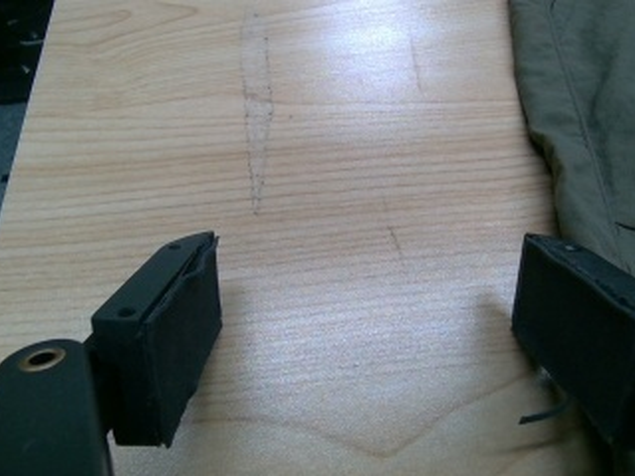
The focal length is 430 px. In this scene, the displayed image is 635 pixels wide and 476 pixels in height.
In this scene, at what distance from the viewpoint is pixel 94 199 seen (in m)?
0.125

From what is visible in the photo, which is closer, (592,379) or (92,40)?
(592,379)

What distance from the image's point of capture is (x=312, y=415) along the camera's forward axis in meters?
0.095

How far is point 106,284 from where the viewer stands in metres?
0.112

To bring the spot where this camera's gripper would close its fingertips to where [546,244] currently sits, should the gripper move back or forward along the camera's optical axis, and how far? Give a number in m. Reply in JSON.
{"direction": "back", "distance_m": 0.030}

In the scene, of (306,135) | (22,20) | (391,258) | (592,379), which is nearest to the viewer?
(592,379)

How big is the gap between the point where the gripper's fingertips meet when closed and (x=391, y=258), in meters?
0.007

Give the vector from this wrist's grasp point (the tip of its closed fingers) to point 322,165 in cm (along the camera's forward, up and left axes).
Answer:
(1.6, 2.9, 1.1)

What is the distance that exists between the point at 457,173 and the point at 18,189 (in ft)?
0.422

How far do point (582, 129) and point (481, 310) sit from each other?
66 mm

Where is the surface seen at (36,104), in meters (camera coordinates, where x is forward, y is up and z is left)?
(0.144, 0.044, 0.093)

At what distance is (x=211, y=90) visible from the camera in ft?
0.477

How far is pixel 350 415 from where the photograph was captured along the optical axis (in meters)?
0.094

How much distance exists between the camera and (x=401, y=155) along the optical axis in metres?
0.130

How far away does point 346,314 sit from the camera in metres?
0.106

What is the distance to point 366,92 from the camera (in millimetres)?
143

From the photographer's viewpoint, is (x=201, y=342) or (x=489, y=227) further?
(x=489, y=227)

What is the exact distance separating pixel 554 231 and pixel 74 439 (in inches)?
4.59

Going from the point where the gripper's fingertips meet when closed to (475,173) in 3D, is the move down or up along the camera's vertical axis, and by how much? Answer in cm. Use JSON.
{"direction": "up", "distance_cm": 2.7}

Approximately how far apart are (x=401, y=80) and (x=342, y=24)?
0.119 ft

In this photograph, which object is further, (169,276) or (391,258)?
(391,258)

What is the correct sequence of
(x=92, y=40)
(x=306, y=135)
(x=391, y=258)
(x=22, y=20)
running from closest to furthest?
(x=391, y=258), (x=306, y=135), (x=92, y=40), (x=22, y=20)

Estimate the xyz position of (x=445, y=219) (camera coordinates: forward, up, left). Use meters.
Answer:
(0.119, 0.005, -0.036)

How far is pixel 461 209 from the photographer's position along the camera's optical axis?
120 millimetres

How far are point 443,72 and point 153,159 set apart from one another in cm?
10.0

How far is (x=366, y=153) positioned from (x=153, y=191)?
6.3 cm

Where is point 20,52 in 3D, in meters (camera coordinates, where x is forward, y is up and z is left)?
(1.096, 0.466, 0.744)
